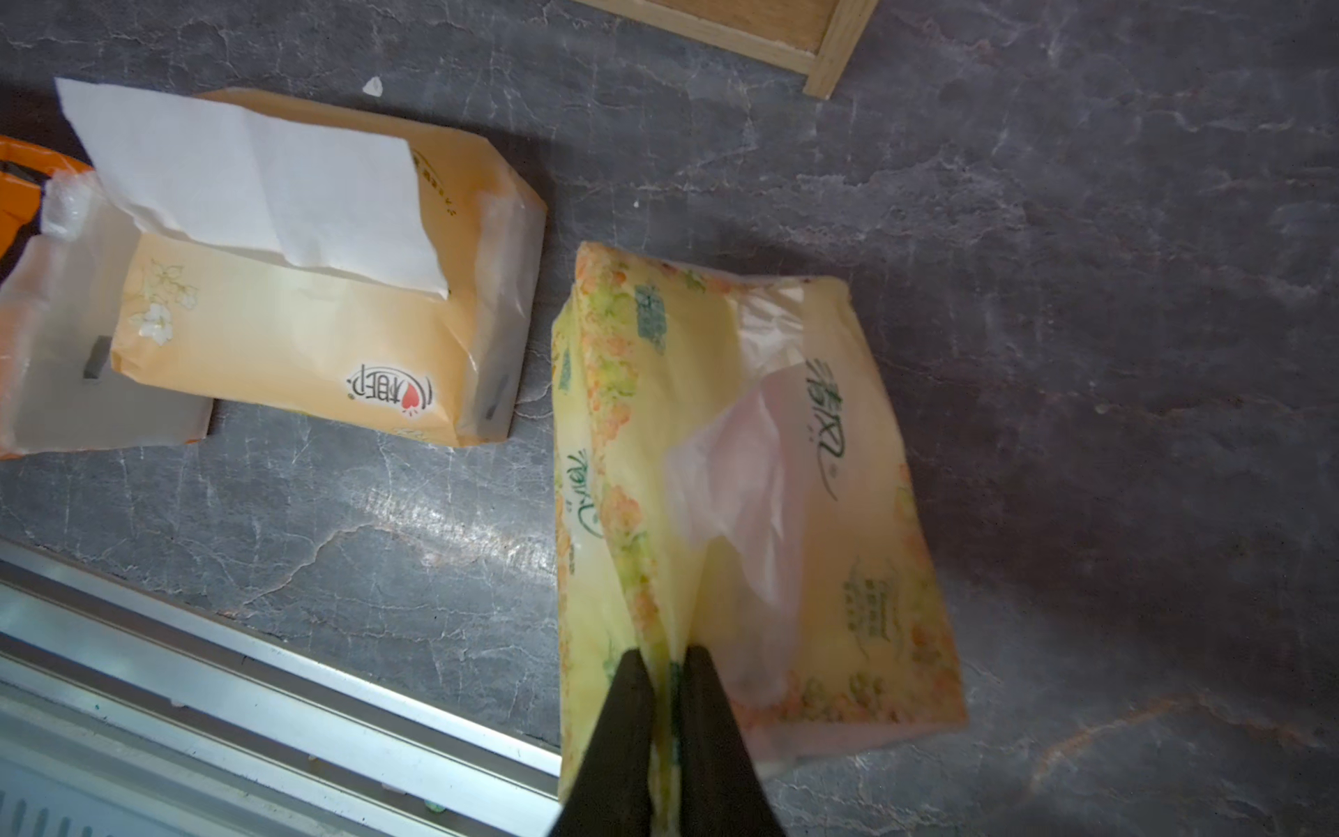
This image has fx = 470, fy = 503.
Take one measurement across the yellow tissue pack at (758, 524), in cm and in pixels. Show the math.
Actual span ~ 11.7 cm
Edge pixels: (754, 278), (763, 770)
Span in the image = sqrt((763 - 754)**2 + (770 - 278)**2) = 492 px
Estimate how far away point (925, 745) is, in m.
0.20
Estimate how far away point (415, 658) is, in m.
0.21
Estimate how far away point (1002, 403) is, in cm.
20.0
